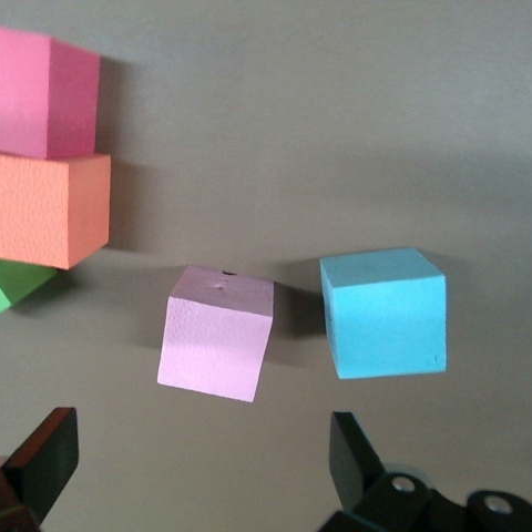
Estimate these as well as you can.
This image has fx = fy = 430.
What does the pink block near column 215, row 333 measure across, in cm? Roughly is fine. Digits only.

6

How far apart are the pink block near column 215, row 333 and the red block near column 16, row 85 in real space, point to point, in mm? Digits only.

168

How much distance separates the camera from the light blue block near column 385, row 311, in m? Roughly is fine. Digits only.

0.24

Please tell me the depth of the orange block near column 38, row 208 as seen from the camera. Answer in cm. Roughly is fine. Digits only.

23

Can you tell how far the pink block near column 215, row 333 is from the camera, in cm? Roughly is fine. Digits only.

25

